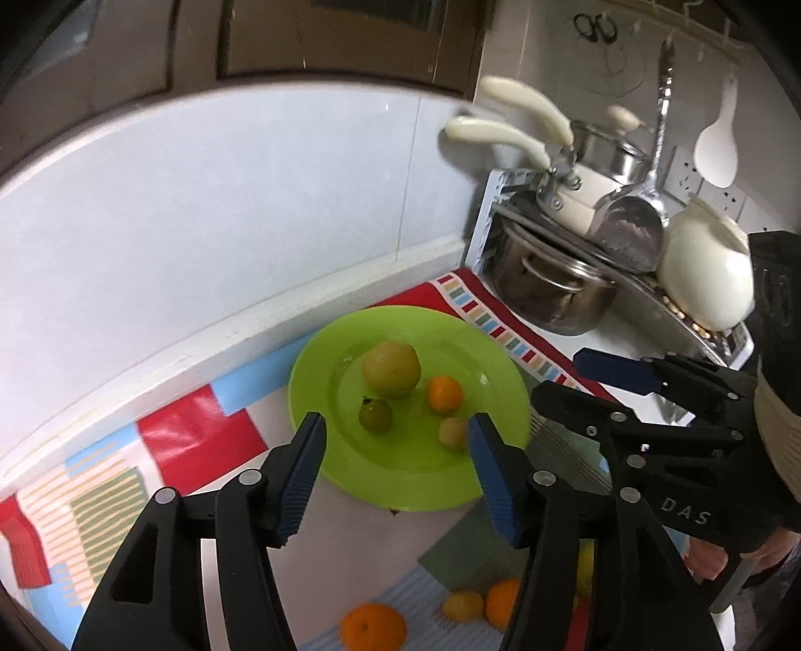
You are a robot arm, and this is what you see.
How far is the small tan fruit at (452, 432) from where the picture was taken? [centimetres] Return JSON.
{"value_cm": 23.5}
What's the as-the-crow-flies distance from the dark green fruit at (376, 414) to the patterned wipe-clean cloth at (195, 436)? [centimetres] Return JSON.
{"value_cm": 16.0}
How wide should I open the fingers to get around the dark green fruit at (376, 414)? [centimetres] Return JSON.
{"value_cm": 2.7}
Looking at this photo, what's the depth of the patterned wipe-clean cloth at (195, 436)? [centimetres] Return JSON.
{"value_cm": 21.5}
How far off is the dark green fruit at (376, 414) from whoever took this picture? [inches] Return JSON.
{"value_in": 9.4}
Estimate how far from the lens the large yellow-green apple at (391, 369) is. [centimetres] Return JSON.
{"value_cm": 25.1}
